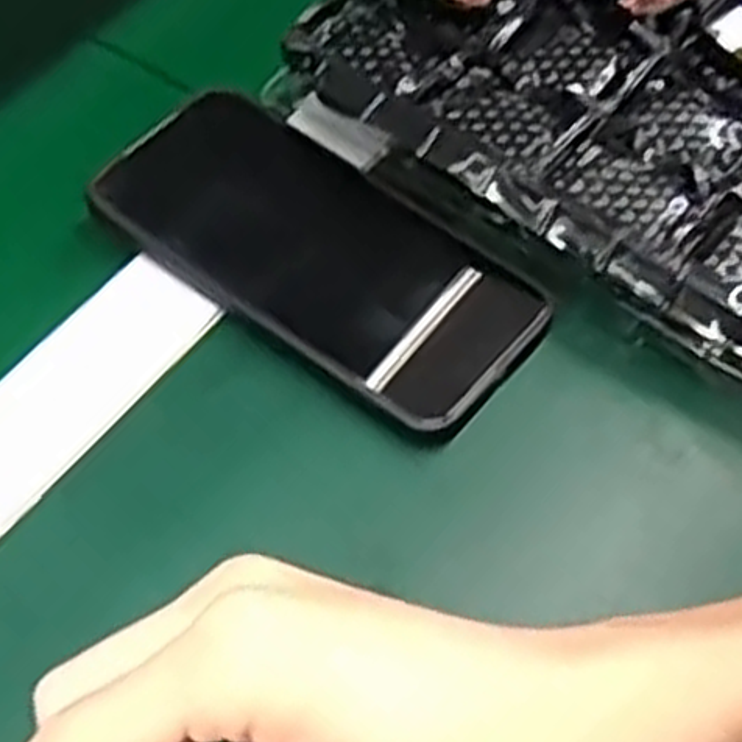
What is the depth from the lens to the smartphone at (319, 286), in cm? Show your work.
Edge pixels: (137, 141), (499, 386)
Actual span across the line of sight ≈ 15.5 cm
Span in the image = √((499 − 137)² + (386 − 141)²) = 437 px
Focal length ≈ 1200 px
Depth = focal length × actual span / span in the image = 1200 × 15.5 / 437 = 42.6 cm
